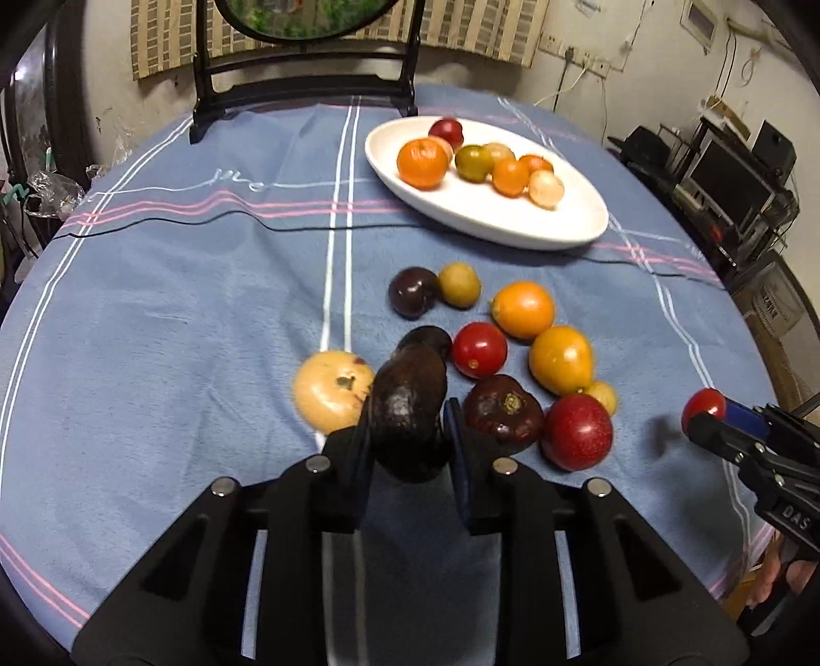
**Question:** If this photo were mirrored top-to-bottom, would the red fruit near (576, 440) appear on the right or left of the small orange near (423, 163)? Return JSON.
**Answer:** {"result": "right"}

**Question:** In the camera image, which way does the gripper travel when it goes straight from the small orange near (423, 163) over to the red fruit near (576, 440): right or left? Return JSON.
**Answer:** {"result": "right"}

**Question:** Starting at the middle of the photo, does the path to the white plate near (582, 225) head away from or towards the right border? Return JSON.
**Answer:** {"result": "towards"}

